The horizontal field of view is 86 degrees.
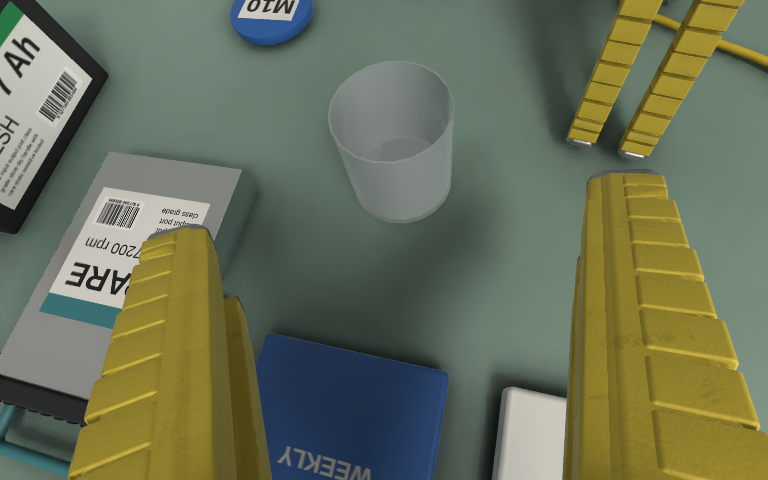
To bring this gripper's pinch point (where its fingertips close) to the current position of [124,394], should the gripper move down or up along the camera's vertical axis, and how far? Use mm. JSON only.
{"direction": "down", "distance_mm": 26}

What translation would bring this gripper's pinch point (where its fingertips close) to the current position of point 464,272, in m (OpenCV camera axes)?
(0.043, 0.016, 0.101)

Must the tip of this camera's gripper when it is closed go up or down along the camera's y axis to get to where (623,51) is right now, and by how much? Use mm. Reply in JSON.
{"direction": "up", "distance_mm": 99}

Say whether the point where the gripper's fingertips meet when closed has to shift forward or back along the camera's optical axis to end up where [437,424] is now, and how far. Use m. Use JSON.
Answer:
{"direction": "forward", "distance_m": 0.053}

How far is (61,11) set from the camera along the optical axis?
0.396m

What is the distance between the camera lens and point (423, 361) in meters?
0.232

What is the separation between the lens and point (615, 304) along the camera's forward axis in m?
0.080

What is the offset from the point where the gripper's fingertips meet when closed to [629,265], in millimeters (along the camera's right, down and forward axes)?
(48, 2, -58)

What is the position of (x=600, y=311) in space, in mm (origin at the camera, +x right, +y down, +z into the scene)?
(42, 14, 81)

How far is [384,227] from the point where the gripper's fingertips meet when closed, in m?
0.120

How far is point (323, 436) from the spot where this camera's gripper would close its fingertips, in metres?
0.114

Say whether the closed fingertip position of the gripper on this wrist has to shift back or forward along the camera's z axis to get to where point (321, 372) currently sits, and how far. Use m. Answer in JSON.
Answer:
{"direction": "forward", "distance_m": 0.069}

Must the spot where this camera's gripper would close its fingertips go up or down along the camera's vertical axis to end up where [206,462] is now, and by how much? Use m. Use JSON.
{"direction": "down", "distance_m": 0.032}

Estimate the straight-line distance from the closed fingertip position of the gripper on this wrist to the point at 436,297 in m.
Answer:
0.105

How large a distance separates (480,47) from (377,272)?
191 mm

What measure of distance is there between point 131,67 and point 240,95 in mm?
112

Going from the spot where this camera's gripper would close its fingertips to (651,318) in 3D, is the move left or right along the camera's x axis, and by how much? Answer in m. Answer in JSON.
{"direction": "right", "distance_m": 0.044}

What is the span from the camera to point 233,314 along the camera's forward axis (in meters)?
0.145

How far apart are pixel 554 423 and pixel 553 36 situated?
267 millimetres

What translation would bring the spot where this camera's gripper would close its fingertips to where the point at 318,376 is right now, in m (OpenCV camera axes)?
(-0.039, 0.067, 0.068)
